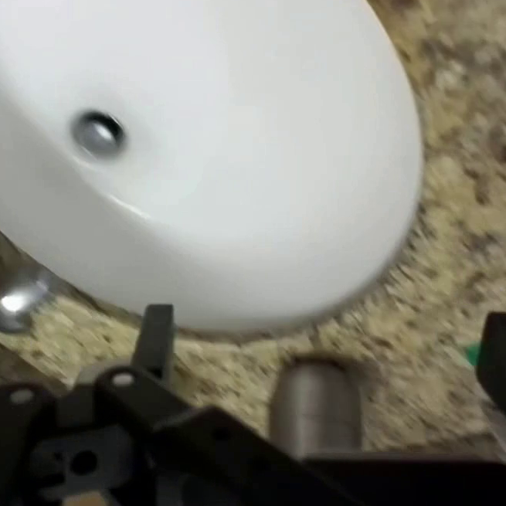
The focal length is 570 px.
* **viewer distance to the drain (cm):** 41.2
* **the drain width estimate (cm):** 3.9
